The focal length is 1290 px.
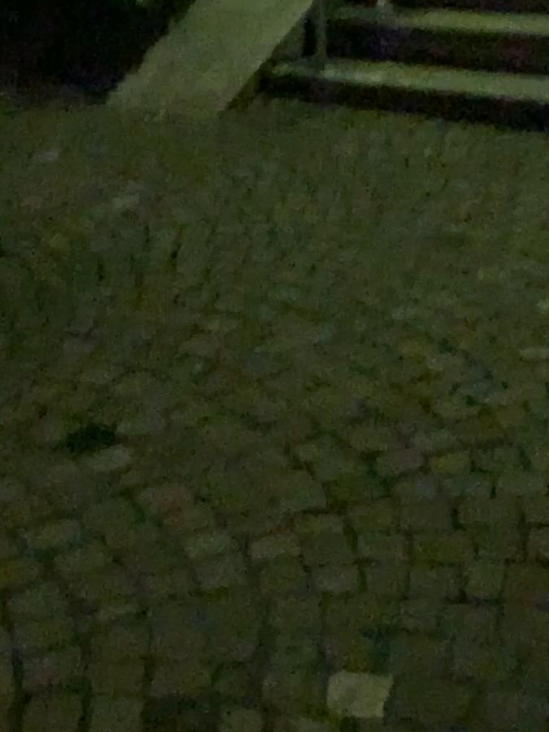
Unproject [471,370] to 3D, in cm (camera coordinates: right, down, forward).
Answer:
(43, 1, 279)

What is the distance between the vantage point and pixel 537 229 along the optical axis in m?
3.52

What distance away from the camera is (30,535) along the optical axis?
2.31 m

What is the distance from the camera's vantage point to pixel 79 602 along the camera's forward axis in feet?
6.90

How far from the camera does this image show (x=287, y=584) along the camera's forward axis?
2109 mm

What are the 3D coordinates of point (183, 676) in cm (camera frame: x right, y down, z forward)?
(-13, 45, 190)

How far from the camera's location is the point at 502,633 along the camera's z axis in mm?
1961

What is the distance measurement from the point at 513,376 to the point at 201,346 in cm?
72

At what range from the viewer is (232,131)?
15.4 ft

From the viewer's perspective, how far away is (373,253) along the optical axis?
3.40m

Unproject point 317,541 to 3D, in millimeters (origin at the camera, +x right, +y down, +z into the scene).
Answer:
(75, 301, 2226)

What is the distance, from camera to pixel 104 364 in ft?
9.59

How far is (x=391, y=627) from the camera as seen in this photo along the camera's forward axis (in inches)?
78.2
